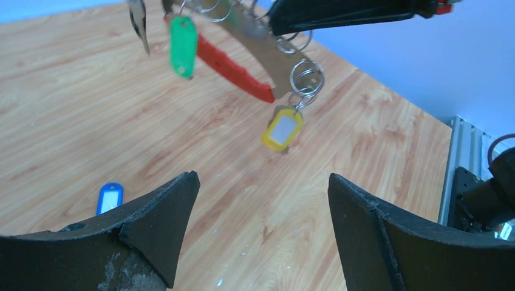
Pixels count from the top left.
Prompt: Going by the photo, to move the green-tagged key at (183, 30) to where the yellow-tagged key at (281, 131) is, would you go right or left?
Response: right

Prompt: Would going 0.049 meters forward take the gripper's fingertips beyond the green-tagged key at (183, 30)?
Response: no

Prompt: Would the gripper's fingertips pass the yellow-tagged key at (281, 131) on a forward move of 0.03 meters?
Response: no

